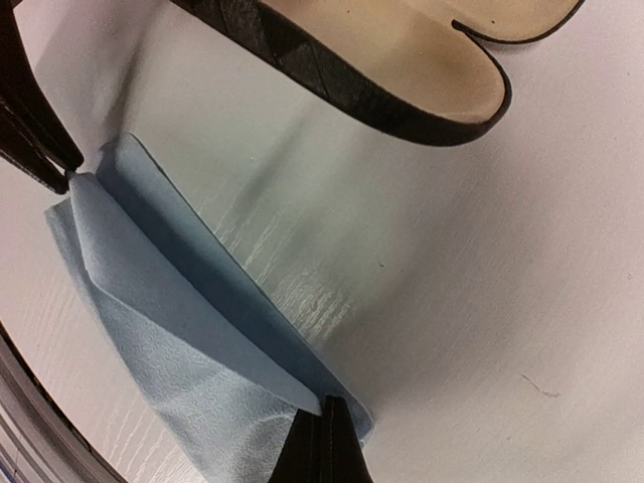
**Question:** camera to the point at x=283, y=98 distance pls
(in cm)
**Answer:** ~10.0 centimetres.

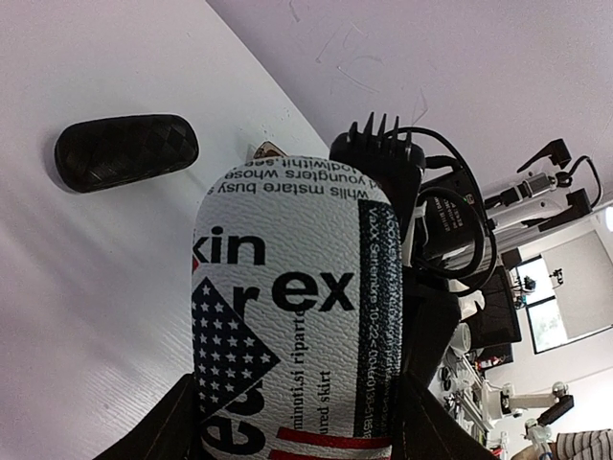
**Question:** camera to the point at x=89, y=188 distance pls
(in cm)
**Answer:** ~23.8 centimetres.

